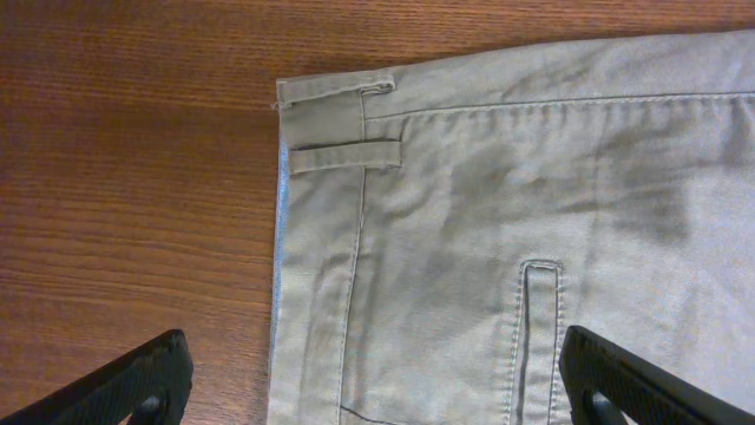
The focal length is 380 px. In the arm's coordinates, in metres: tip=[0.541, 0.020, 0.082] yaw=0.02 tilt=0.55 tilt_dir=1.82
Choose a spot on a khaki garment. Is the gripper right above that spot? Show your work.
Khaki garment: at (517, 182)
Spot straight below the gripper: (402, 298)
Gap right in the picture ~ 0.053 m
Gap up in the picture ~ 0.056 m
Picture right, in the arm's axes = (cos(yaw), sin(yaw)) = (cos(0.02), sin(0.02)) = (1.000, 0.020)
Picture up, in the arm's axes = (-sin(yaw), cos(yaw)) = (-0.020, 1.000)
Move = gap right * picture right + gap up * picture up = 0.053 * (1.000, 0.020) + 0.056 * (-0.020, 1.000) = (0.052, 0.057) m
Target = tip + move = (0.541, 0.020) + (0.052, 0.057) = (0.593, 0.077) m
Length of the move = sqrt(0.052**2 + 0.057**2) = 0.077 m
Lined up (within 0.02 m)? 0.077 >= 0.02, so no
